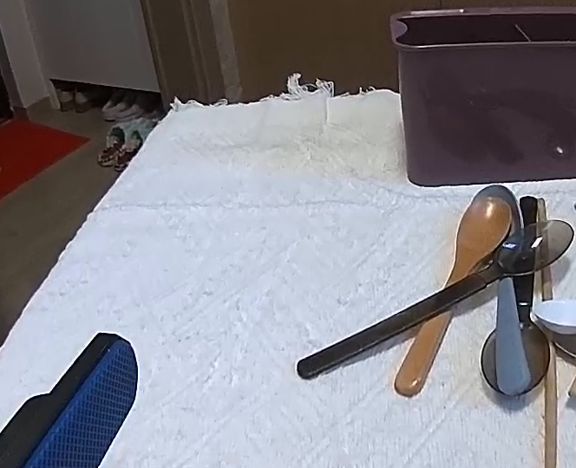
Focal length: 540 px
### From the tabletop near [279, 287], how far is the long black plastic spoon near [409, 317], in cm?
8.2 cm

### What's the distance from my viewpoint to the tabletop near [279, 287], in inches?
12.2 in

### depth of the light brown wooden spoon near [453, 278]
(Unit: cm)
28.1 cm

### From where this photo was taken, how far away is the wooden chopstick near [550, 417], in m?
0.205 m

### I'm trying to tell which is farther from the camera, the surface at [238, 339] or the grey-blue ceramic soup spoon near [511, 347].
the surface at [238, 339]

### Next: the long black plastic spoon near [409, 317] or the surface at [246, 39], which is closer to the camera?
the long black plastic spoon near [409, 317]

